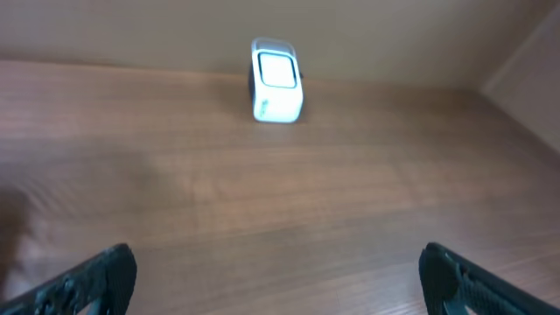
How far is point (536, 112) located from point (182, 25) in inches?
38.38

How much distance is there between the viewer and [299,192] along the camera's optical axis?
1.411 ft

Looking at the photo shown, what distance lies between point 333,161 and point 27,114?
47.2 cm

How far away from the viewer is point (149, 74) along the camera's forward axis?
538 millimetres

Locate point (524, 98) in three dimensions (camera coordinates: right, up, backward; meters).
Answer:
(0.727, 0.178, -0.839)

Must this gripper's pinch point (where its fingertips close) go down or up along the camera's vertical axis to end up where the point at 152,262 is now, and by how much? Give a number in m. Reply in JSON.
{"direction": "down", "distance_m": 0.080}

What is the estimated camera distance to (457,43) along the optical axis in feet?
2.469

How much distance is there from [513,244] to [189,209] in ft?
1.718

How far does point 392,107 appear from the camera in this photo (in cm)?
69.9

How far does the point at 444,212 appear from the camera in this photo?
19.05 inches

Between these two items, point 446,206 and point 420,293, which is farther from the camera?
point 446,206

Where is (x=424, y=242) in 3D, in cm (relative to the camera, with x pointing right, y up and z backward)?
(21.6, -12.8, -42.5)

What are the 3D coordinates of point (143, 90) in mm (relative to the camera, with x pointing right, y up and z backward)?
(-244, 120, -502)

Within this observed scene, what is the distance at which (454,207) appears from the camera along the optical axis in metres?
0.498

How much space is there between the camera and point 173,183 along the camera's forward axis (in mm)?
385

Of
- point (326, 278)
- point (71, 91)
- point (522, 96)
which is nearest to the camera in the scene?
point (326, 278)

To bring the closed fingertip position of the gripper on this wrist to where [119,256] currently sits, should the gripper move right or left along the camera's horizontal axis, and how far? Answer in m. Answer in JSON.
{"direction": "left", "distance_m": 0.048}

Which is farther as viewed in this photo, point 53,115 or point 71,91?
point 71,91

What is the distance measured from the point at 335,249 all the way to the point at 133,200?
26.7cm

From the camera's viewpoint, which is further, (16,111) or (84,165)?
(16,111)

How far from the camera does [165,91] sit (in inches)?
20.31

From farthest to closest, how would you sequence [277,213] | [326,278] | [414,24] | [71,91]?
[414,24]
[71,91]
[277,213]
[326,278]

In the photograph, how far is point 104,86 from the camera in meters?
0.485

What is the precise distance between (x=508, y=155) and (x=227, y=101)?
2.227 ft

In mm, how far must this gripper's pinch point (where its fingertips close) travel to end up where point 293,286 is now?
261

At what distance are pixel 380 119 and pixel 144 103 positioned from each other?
484mm

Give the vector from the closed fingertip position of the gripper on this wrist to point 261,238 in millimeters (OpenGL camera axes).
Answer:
(-25, -69, -266)
